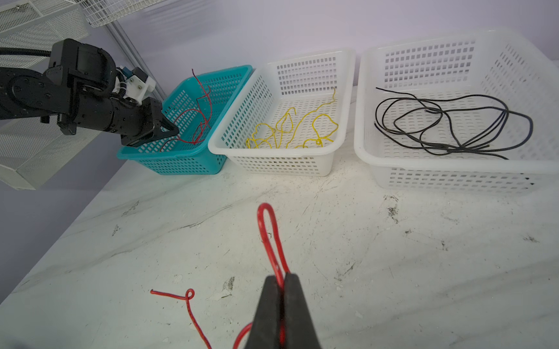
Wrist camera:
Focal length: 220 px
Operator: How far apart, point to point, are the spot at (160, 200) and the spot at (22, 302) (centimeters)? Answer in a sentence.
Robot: The direct distance between the spot at (160, 200) and the spot at (22, 302) works out to 30.5 cm.
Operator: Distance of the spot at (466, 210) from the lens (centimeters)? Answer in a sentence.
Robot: The spot at (466, 210) is at a depth of 32.3 cm.
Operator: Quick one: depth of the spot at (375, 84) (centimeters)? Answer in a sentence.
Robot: From the lens, the spot at (375, 84) is about 52.4 cm away.
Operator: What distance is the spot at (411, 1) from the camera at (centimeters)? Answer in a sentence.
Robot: The estimated depth of the spot at (411, 1) from the camera is 45.5 cm.
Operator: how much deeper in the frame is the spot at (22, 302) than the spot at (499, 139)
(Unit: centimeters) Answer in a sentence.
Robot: The extra depth of the spot at (22, 302) over the spot at (499, 139) is 9.9 cm.
